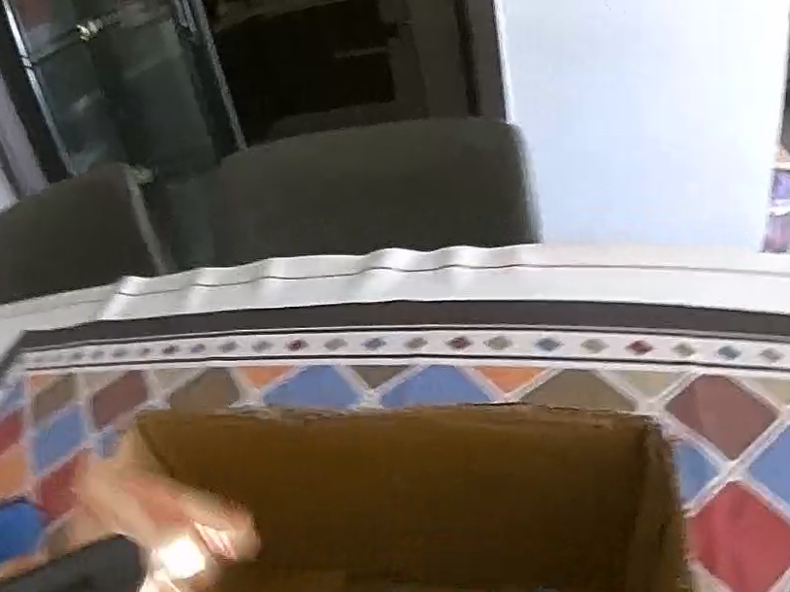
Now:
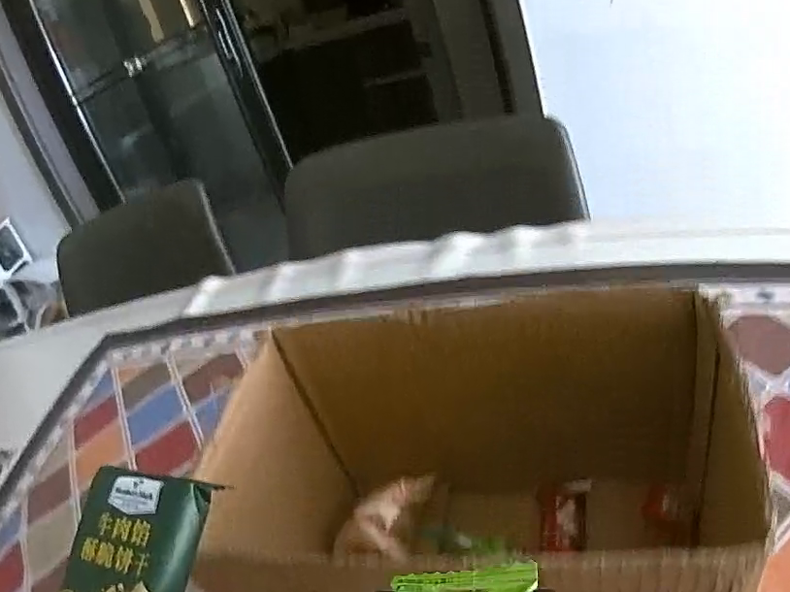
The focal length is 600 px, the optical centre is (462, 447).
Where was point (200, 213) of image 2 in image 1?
[128, 202]
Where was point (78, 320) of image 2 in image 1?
[0, 310]
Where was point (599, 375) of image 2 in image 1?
[520, 493]
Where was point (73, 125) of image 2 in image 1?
[23, 89]
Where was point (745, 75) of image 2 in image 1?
[727, 82]
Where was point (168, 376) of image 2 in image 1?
[76, 392]
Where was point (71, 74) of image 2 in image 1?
[28, 34]
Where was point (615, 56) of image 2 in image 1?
[590, 51]
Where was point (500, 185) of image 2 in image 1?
[444, 196]
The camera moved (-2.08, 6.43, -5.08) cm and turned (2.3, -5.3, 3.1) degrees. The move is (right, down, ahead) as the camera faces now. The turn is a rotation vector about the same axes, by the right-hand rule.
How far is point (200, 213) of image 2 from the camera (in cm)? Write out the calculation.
Same point in image 1: (128, 202)
Lens distortion: too large to triangulate
Depth by eye ≈ 80.4 cm
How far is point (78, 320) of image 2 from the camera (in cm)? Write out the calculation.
Same point in image 1: (0, 310)
Lens distortion: too large to triangulate
Depth by eye ≈ 82.2 cm
